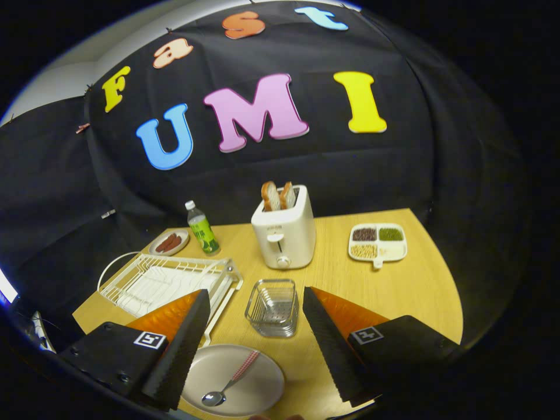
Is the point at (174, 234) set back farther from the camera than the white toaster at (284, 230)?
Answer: yes
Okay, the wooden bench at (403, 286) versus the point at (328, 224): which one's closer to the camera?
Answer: the wooden bench at (403, 286)
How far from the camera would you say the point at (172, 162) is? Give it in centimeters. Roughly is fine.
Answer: 71 cm
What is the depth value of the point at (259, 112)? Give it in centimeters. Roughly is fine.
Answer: 59 cm
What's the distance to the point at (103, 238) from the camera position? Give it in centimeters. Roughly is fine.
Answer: 73 cm
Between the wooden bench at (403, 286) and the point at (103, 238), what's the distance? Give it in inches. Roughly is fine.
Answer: 53 in
